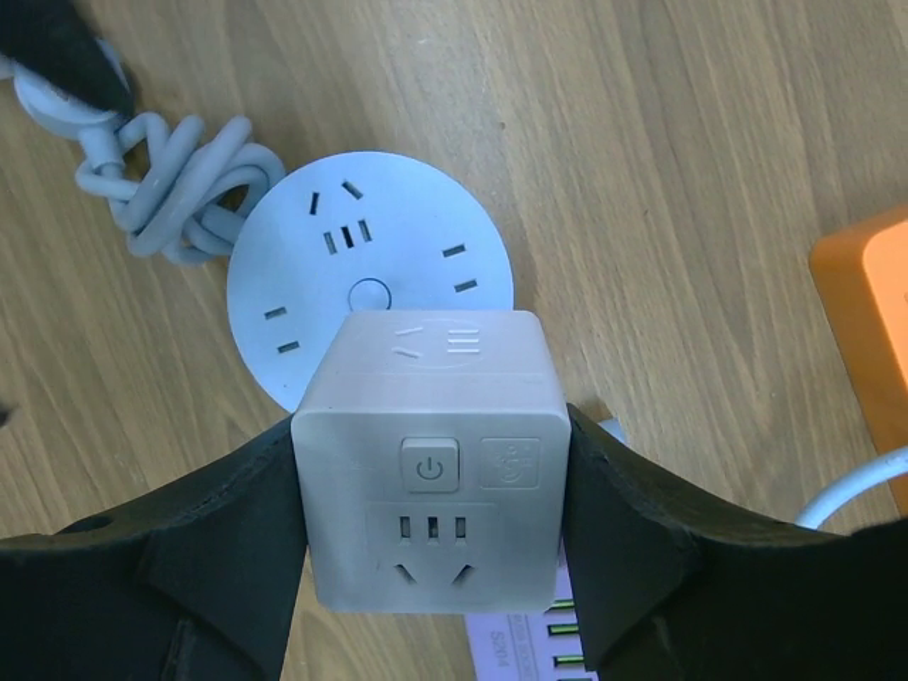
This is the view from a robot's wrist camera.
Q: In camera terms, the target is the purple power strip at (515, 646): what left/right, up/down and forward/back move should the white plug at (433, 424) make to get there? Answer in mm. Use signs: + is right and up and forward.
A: +27, -95, +90
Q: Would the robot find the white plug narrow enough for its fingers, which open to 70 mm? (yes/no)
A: Yes
